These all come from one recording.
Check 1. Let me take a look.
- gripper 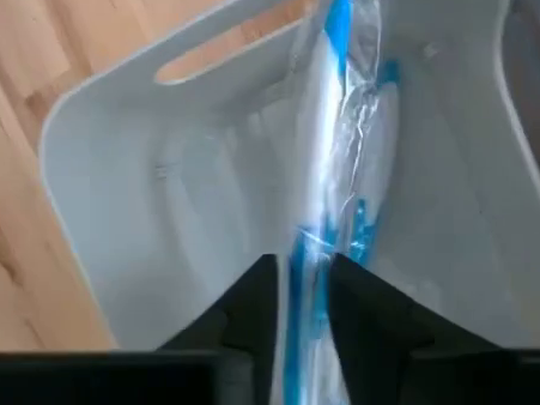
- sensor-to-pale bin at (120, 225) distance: 0.143 m
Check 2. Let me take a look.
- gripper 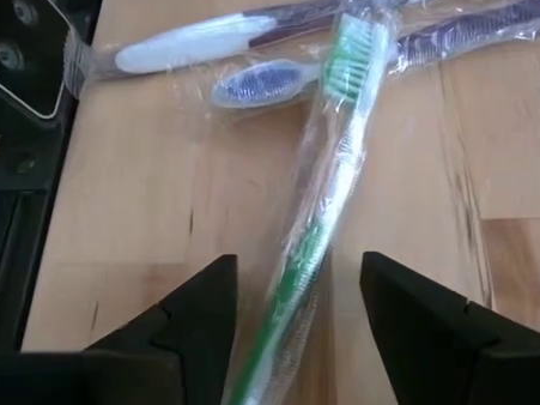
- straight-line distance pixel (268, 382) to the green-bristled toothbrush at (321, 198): 0.053 m
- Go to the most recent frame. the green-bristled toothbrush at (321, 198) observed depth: 0.113 m
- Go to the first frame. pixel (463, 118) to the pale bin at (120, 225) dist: 0.143 m
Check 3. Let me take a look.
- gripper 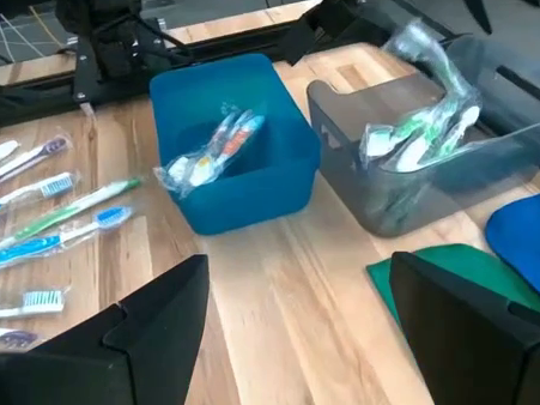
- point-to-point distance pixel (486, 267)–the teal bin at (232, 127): 0.256 m
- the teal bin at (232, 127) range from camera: 0.390 m
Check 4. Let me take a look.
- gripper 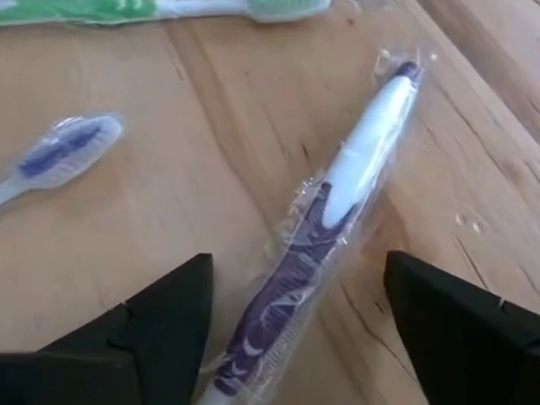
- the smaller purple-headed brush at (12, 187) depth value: 0.099 m
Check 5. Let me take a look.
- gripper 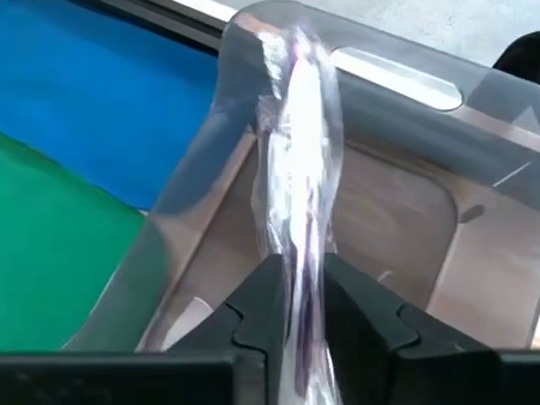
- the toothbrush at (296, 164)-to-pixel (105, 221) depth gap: 0.099 m
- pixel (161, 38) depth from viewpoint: 0.240 m
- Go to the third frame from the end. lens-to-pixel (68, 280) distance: 0.315 m
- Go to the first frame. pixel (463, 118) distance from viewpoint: 0.158 m
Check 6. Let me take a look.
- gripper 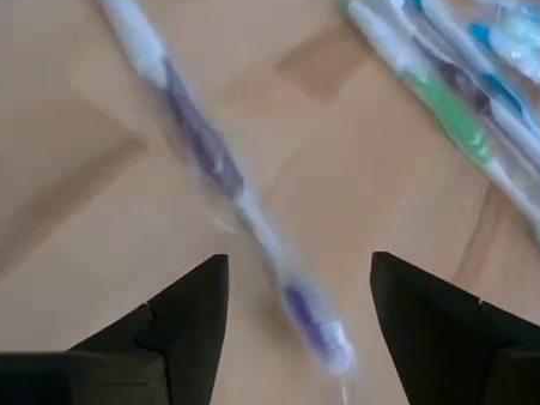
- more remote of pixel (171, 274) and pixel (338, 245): Pixel (338, 245)
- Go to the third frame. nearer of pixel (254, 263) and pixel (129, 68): Pixel (254, 263)
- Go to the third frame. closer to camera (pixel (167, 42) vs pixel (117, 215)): Pixel (117, 215)
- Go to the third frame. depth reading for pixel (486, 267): 0.289 m
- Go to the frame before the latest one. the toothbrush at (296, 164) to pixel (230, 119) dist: 0.117 m
